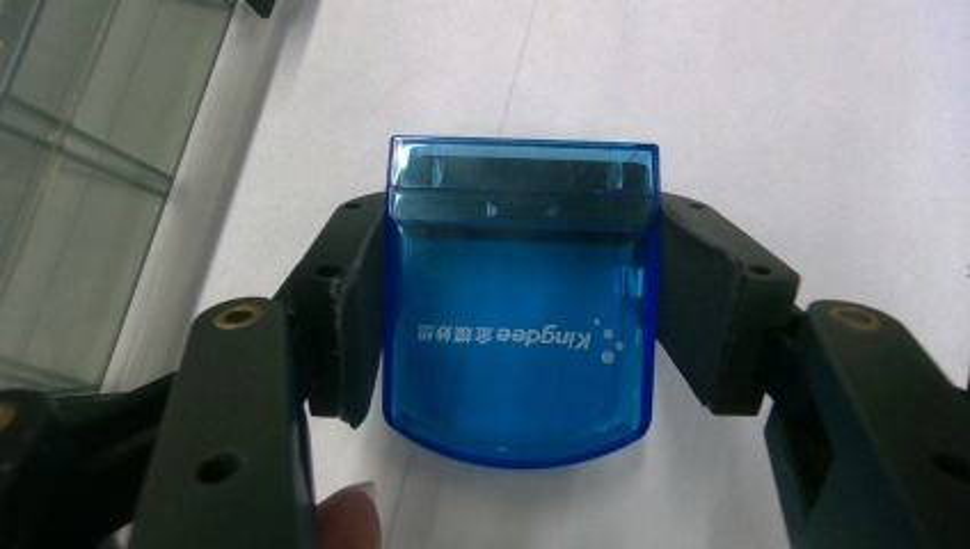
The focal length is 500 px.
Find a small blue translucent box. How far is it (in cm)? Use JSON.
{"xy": [522, 239], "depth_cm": 8.4}
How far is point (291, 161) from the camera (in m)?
0.117
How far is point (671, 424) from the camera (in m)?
0.105
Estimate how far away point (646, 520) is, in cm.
10.3
